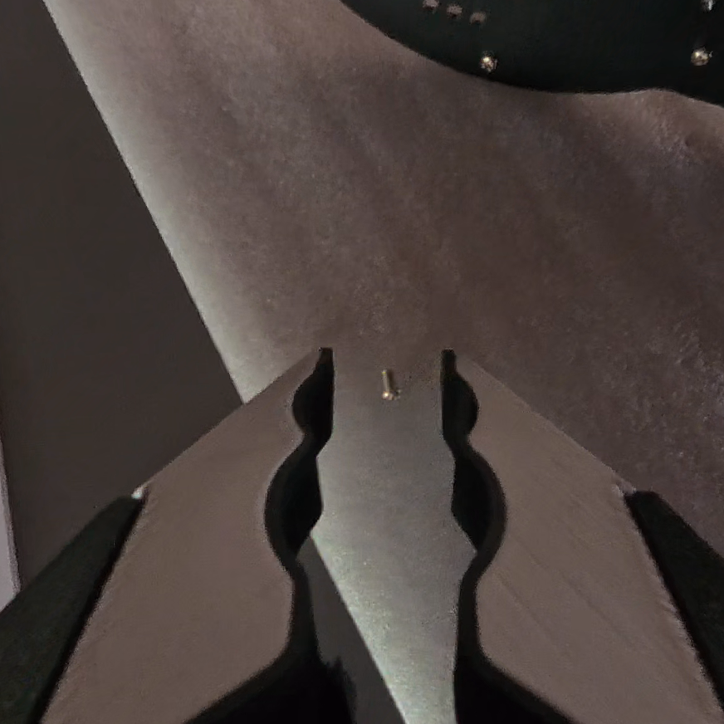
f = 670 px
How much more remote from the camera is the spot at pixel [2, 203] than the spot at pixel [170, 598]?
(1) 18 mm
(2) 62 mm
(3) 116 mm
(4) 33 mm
(3) 116 mm
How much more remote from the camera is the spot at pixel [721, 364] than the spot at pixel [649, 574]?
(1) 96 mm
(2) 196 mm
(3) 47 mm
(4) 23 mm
(1) 96 mm
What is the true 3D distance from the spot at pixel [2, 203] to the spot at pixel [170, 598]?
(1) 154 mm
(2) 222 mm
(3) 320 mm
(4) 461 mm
(1) 154 mm
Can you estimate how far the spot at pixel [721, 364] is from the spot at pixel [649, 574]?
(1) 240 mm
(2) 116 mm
(2) 116 mm
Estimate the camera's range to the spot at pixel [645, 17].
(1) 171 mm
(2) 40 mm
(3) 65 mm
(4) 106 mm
(1) 171 mm
